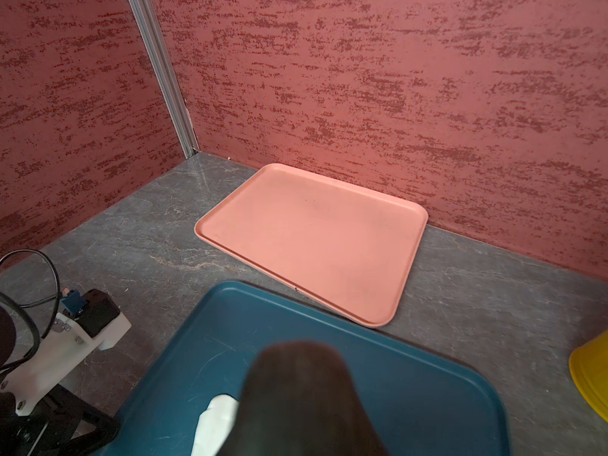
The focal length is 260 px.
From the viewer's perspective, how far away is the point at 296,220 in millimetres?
497

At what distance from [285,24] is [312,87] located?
103mm

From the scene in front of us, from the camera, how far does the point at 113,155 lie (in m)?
0.605

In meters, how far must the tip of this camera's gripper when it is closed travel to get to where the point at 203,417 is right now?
0.253

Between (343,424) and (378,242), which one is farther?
(378,242)

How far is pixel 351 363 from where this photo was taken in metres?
0.312

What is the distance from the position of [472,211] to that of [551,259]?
0.448ft

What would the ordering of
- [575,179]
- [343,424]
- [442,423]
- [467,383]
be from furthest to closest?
[575,179], [467,383], [442,423], [343,424]

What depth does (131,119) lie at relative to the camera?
0.613 meters

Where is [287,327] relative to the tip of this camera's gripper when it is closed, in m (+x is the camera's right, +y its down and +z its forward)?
(-0.021, 0.076, 0.250)

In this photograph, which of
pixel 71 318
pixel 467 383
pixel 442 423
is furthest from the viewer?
pixel 467 383

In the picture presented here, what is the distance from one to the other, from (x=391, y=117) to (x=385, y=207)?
0.158 m

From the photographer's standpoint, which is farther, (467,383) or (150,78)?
(150,78)

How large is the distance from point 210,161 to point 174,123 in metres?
0.153

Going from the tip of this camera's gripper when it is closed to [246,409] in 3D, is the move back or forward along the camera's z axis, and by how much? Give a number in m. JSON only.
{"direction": "back", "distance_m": 0.025}

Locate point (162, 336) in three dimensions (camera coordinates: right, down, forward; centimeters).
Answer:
(-19.5, 14.0, 35.1)

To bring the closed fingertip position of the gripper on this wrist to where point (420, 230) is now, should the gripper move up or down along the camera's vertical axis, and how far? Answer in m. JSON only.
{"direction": "up", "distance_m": 0.045}

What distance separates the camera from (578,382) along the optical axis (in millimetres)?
290

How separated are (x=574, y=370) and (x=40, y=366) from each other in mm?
533

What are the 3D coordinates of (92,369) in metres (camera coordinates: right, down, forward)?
(-0.272, 0.169, 0.324)

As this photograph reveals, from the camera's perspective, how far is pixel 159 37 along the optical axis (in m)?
0.587

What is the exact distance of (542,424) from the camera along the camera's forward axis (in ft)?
0.884

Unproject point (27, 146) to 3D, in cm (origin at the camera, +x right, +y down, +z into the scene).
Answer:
(-52.8, -14.4, 47.2)

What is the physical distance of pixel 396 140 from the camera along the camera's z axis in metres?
0.446

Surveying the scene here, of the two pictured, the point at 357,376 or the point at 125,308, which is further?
the point at 125,308

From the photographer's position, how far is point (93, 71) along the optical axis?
1.711ft

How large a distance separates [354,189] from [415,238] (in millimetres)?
160
